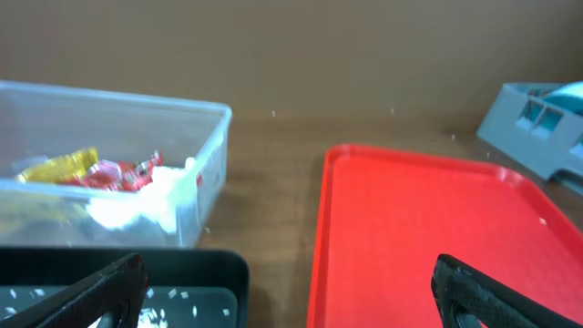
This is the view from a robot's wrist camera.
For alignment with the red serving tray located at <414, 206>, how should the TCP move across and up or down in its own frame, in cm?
15.4 cm right, 13.8 cm down.

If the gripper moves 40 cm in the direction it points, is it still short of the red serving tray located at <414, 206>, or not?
Nope.

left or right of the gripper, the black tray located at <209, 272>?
Left.

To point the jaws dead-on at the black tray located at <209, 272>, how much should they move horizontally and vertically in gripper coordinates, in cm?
6.8 cm left, 11.7 cm down.

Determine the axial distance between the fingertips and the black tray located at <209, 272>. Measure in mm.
110 mm.

